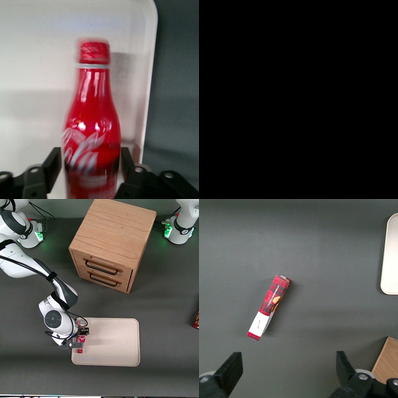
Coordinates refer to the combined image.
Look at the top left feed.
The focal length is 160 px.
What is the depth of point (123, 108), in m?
0.176
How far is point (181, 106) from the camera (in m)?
0.167
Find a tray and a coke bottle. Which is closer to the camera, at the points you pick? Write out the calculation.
Tray: at (18, 83), depth ~ 19.2 cm
Coke bottle: at (90, 137), depth ~ 12.0 cm
Compare the depths: 12.0 < 19.2
Closer to the camera: coke bottle
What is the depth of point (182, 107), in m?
0.167
